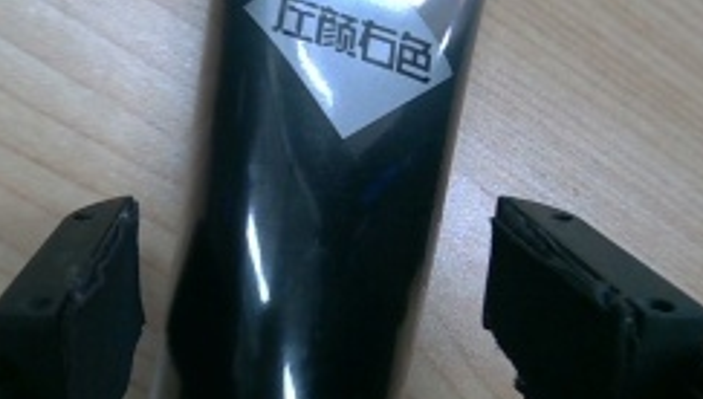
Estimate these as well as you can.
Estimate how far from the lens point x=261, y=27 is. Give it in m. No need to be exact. Point x=261, y=27 sits about 0.09 m away.
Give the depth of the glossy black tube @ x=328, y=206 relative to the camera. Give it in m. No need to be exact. 0.08 m or so.
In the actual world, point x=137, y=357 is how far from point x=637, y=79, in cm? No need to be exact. The distance is about 12 cm.
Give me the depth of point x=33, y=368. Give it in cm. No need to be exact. Around 6 cm.
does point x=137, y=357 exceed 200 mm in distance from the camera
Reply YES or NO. NO.
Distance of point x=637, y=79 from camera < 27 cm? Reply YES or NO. YES.
